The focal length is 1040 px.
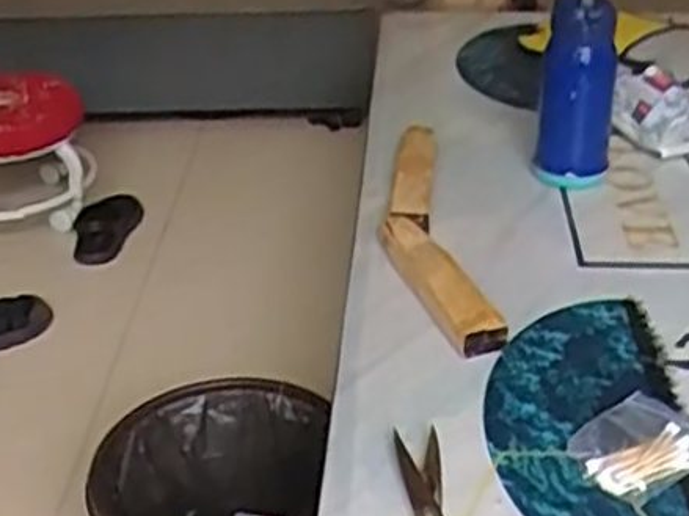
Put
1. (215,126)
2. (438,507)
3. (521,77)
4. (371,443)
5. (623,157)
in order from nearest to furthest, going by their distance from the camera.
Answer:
(438,507) < (371,443) < (623,157) < (521,77) < (215,126)

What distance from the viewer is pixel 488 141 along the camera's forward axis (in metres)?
1.248

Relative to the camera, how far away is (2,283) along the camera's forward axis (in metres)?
1.793

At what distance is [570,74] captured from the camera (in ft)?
3.603

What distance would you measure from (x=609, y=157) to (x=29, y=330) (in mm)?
901

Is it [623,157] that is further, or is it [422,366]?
[623,157]

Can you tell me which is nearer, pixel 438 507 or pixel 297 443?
pixel 438 507

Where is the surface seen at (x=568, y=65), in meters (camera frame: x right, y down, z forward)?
(0.236, -0.203, 1.091)

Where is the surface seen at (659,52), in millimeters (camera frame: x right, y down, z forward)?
(460, -300, 1513)

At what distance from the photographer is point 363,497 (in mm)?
722

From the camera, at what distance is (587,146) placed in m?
1.148

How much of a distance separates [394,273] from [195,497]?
0.328 meters

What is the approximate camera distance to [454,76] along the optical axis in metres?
1.391

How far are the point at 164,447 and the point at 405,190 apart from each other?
0.360 m

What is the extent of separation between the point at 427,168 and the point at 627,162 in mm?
245

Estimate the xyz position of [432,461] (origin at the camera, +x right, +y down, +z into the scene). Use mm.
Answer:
(63, 146, 745)

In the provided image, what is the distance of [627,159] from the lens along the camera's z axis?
1212mm

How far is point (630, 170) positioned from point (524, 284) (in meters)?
0.287

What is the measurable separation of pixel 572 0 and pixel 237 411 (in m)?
0.540

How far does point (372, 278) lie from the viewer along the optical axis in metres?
0.998

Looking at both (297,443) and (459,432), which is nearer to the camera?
(459,432)

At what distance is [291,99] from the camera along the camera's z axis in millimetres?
2288

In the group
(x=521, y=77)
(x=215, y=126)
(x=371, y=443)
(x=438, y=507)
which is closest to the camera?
(x=438, y=507)
